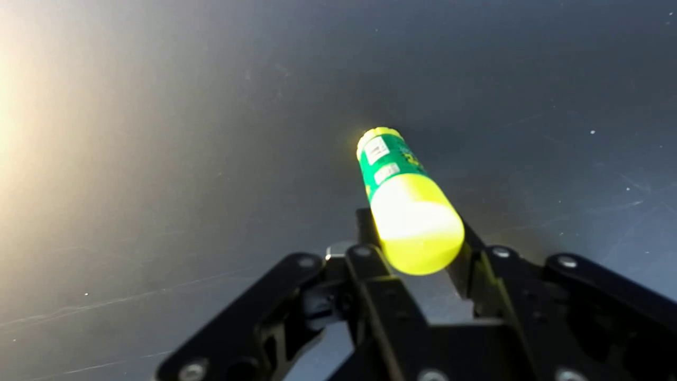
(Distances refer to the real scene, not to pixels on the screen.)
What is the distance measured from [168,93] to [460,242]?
0.179 metres

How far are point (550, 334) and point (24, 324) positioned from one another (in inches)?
13.76

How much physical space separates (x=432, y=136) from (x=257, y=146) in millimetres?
111

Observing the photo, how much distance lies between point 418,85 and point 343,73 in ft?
0.151

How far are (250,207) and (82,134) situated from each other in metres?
0.106

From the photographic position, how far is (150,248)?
0.873ft

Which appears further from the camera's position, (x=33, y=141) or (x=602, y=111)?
(x=602, y=111)

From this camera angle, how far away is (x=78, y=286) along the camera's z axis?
0.275 m

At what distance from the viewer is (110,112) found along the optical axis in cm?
22.3

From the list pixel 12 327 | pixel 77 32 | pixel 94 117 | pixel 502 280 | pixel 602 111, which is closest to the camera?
pixel 502 280

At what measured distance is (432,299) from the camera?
306mm

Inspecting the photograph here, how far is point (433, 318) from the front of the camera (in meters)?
0.315

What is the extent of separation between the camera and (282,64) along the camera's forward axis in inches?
8.65

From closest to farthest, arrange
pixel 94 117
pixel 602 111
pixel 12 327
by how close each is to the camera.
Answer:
1. pixel 94 117
2. pixel 602 111
3. pixel 12 327

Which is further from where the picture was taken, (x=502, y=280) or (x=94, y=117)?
(x=94, y=117)

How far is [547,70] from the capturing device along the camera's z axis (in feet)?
0.774

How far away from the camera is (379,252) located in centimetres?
12.7

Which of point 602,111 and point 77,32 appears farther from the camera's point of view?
point 602,111

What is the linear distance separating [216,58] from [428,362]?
0.645ft

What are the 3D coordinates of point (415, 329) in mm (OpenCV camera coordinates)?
(16, 30, 84)

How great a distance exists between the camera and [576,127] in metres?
0.255

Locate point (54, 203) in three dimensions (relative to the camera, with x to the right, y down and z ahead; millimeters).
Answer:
(-180, 7, 245)

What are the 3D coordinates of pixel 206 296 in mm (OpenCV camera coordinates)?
(-100, 77, 288)
